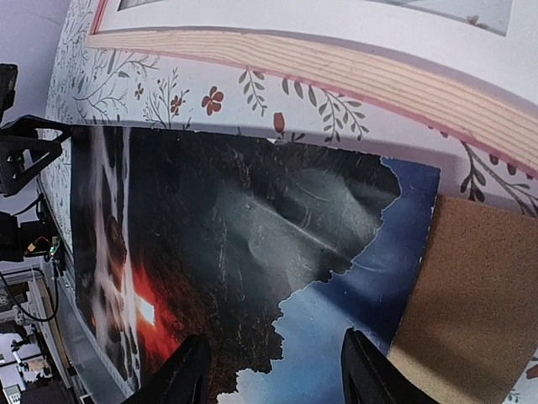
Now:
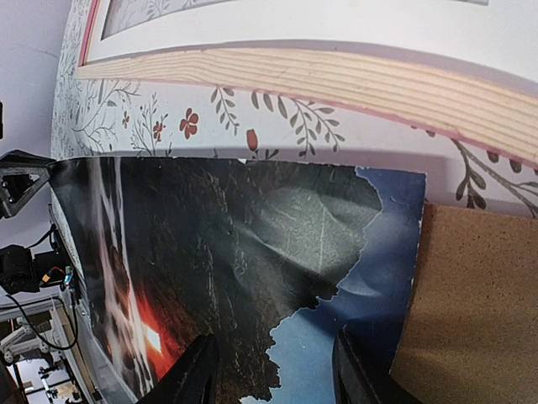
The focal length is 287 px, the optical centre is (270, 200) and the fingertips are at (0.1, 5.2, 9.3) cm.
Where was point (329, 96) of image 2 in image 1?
[367, 92]
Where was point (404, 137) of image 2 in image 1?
[421, 135]
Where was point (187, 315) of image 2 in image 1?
[191, 286]
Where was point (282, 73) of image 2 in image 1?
[325, 66]
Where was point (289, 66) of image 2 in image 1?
[333, 60]
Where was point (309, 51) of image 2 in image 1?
[352, 51]
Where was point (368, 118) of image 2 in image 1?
[391, 115]
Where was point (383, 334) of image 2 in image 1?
[389, 306]
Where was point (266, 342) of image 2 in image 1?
[273, 314]
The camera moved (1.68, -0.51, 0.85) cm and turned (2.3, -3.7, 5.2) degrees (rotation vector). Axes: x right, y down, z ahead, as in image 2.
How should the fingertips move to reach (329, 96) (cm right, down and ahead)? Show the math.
In image 1: (367, 92)
Lens distortion: too large to triangulate
Depth by eye: about 7.5 cm
Right of the camera: about 1.6 cm
Down from the camera: about -2.9 cm
From the fingertips = (right, down, depth) - fingertips = (1.6, -2.9, 7.5) - (0.1, 5.2, 9.3) = (1.5, -8.1, -1.8) cm
Between the fingers? no
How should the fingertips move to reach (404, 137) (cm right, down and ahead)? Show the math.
In image 1: (421, 135)
Lens distortion: too large to triangulate
Depth by eye: about 8.0 cm
Right of the camera: about 4.1 cm
Down from the camera: about -1.9 cm
From the fingertips = (right, down, depth) - fingertips = (4.1, -1.9, 8.0) - (0.1, 5.2, 9.3) = (4.0, -7.1, -1.3) cm
Between the fingers? no
